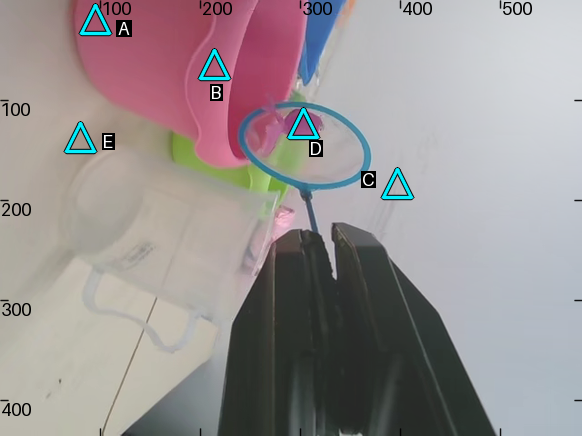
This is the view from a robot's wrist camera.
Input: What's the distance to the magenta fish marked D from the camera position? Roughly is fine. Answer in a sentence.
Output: The distance from the camera to the magenta fish marked D is 20 cm.
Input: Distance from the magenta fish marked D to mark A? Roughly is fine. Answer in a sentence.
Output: The segment joining mark A and the magenta fish marked D has a length of 11 cm.
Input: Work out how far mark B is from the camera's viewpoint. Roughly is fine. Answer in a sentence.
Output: In camera coordinates, mark B has a depth of 14 cm.
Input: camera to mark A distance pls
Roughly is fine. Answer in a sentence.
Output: The camera is separated from mark A by 15 cm.
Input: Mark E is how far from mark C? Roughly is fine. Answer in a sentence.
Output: Between mark C and mark E, the distance is 65 cm.
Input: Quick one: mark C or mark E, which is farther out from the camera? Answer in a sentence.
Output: Of mark E and mark C, the one sitting further away is mark C.
